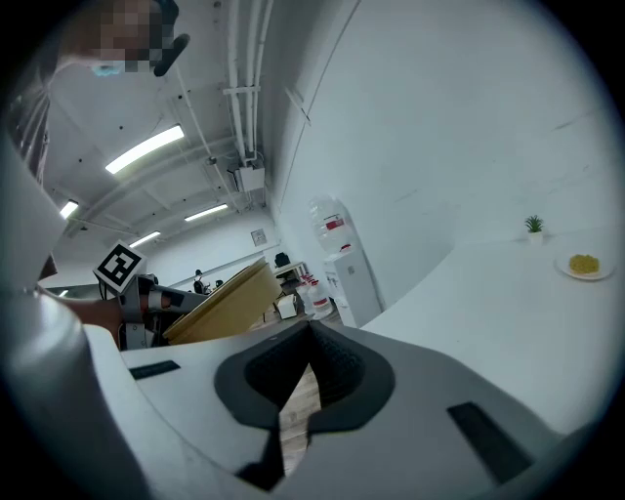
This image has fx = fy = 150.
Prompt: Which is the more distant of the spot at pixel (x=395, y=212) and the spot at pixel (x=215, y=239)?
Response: spot at pixel (x=215, y=239)

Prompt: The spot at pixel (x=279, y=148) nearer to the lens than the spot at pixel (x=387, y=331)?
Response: no

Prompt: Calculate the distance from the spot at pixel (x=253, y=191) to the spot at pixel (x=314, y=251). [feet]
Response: 10.8

